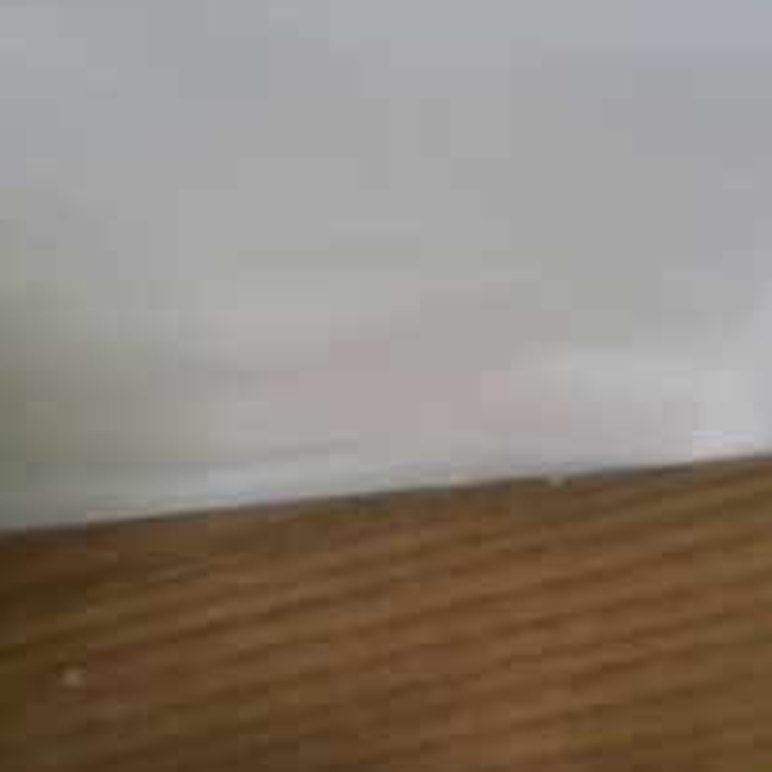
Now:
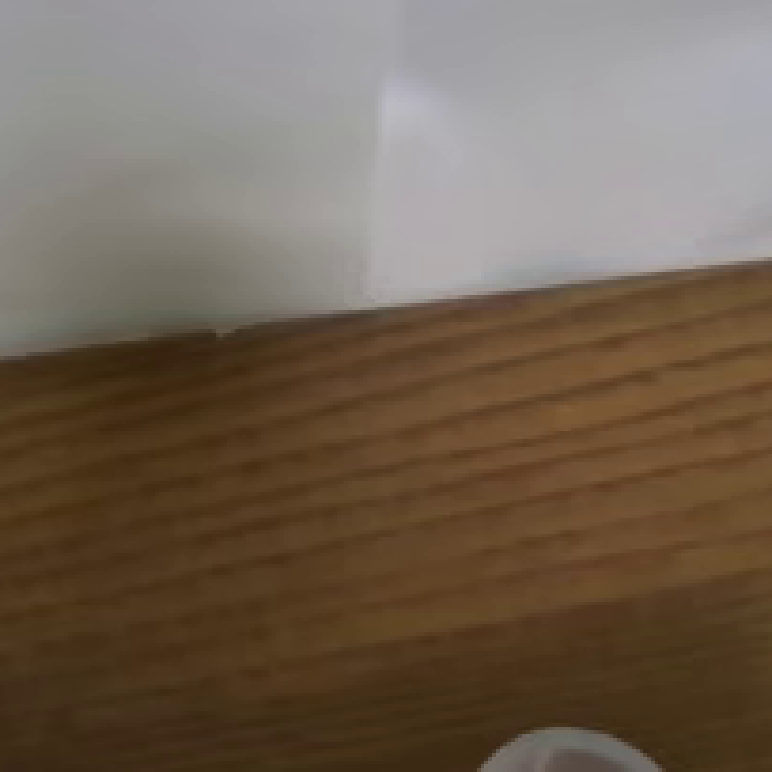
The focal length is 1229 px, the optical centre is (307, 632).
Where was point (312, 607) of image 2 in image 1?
[688, 746]
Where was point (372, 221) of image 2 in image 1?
[721, 385]
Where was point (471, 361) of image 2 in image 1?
out of view
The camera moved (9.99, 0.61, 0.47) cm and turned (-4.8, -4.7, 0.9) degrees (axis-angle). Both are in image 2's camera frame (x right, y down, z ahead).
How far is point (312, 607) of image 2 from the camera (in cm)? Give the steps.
Same point in image 1: (688, 746)
Lens distortion: small
Corrected for the turn = (688, 746) rotated by (4.8, 4.7, -0.9) degrees = (801, 638)
Parallax in x = 801 - 312 = 489 px
Pixels from centre = 801 - 307 = 494 px
Depth = (focal length * move right - pixels from centre * move ahead) / parallax = (1229 * 9.99 - 494 * 0.47) / 489 = (12277.71 - 232.18) / 489 = 12045.53 / 489 = 24.6 cm
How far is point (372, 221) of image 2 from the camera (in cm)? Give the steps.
Same point in image 1: (721, 385)
Lens distortion: small
Corrected for the turn = (721, 385) rotated by (4.8, 4.7, -0.9) degrees = (842, 258)
Parallax in x = 842 - 372 = 470 px
Pixels from centre = 842 - 307 = 535 px
Depth = (focal length * move right - pixels from centre * move ahead) / parallax = (1229 * 9.99 - 535 * 0.47) / 470 = (12277.71 - 251.45) / 470 = 12026.26 / 470 = 25.6 cm
